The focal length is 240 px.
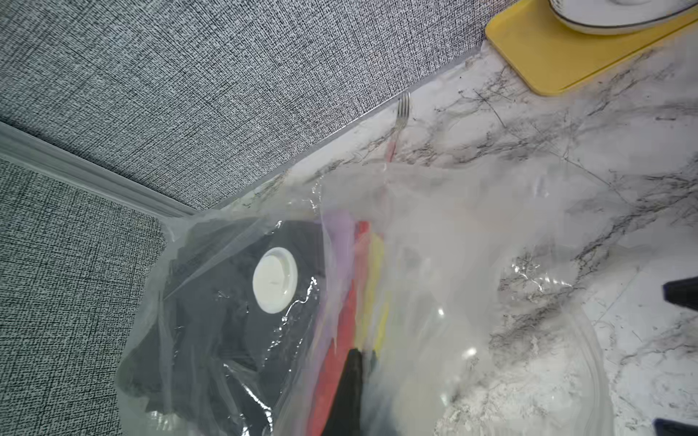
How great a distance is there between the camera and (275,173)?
58.0 cm

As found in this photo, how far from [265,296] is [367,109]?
1.510 feet

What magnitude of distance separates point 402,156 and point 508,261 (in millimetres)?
234

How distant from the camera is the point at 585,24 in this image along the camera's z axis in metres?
0.360

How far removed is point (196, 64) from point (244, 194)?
264mm

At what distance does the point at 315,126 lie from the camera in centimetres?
55.8

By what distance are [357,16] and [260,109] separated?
24.5cm

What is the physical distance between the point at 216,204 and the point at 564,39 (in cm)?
78.4

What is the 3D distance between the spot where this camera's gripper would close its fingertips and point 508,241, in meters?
0.319

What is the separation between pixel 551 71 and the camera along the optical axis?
0.384 meters

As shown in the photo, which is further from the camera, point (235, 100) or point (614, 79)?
point (235, 100)

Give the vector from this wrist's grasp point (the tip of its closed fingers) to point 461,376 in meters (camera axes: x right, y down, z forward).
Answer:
(0.132, 0.132, 0.211)

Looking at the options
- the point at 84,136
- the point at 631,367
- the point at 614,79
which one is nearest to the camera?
the point at 631,367

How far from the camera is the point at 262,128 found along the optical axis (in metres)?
0.537

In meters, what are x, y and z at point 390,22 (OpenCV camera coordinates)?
(0.060, -0.335, 0.435)

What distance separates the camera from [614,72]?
0.352 metres

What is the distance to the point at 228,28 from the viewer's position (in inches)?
15.47

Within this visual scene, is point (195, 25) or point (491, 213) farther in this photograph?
point (195, 25)

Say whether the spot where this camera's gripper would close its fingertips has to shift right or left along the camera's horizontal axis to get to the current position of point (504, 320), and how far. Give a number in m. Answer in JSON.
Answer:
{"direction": "right", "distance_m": 0.188}

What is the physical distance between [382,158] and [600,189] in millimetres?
312

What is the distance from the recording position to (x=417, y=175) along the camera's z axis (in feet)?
1.377

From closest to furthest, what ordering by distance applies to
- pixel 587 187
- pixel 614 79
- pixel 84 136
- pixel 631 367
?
1. pixel 631 367
2. pixel 587 187
3. pixel 614 79
4. pixel 84 136

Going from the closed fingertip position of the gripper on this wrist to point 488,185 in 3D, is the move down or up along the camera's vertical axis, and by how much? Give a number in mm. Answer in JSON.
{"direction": "up", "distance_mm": 103}

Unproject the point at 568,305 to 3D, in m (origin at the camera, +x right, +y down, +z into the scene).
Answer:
(0.252, 0.093, 0.289)

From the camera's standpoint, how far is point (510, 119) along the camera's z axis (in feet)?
1.281

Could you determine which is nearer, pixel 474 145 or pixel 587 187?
pixel 587 187

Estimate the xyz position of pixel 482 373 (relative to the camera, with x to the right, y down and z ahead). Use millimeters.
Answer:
(155, 175, 300)
